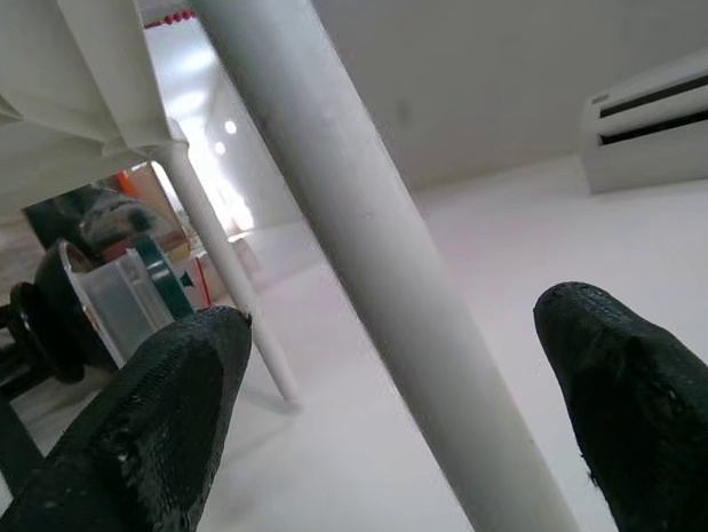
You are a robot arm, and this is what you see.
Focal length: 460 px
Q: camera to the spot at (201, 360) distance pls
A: In this image, the depth of the spot at (201, 360) is roughly 78 mm.
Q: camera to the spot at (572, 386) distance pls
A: In this image, the depth of the spot at (572, 386) is roughly 85 mm.
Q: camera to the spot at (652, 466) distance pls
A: In this image, the depth of the spot at (652, 466) is roughly 66 mm.
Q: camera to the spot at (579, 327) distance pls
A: In this image, the depth of the spot at (579, 327) is roughly 85 mm.
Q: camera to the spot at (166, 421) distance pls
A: In this image, the depth of the spot at (166, 421) is roughly 67 mm.
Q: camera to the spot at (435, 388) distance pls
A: In this image, the depth of the spot at (435, 388) is roughly 76 mm.
